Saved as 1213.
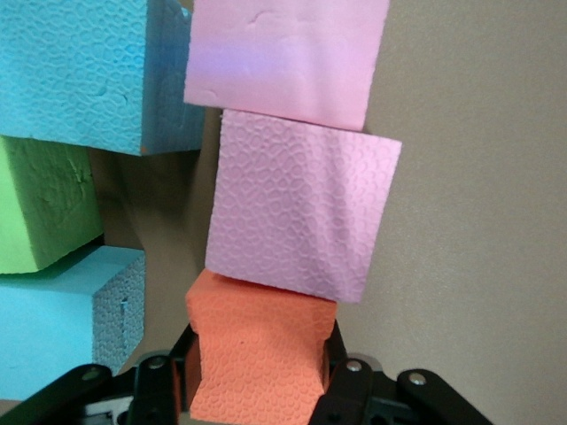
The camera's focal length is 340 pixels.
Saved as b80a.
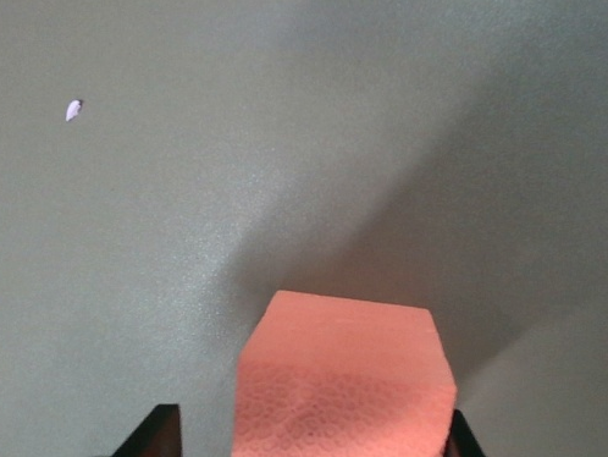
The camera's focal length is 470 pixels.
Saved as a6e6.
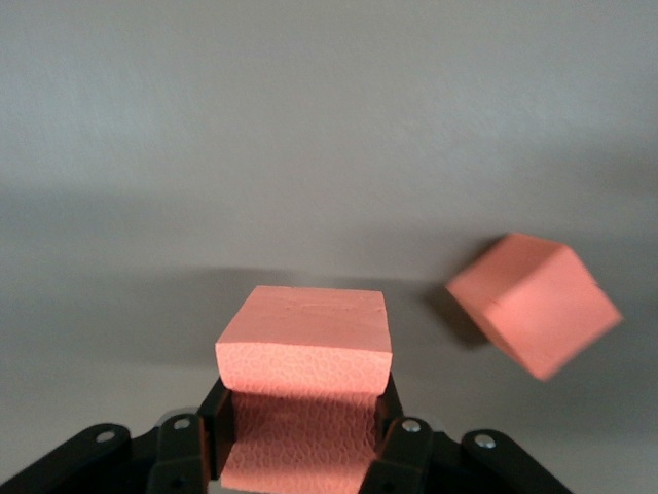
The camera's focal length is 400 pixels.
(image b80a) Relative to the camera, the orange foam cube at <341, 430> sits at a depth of 0.127m.
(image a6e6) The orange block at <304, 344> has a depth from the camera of 0.128m.
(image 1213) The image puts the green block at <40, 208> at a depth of 0.147m.
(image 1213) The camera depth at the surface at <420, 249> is 0.180m.
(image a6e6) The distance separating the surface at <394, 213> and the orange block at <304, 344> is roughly 0.164m.
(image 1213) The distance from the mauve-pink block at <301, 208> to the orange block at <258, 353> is 0.060m.
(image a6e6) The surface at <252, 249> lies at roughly 0.270m from the camera.
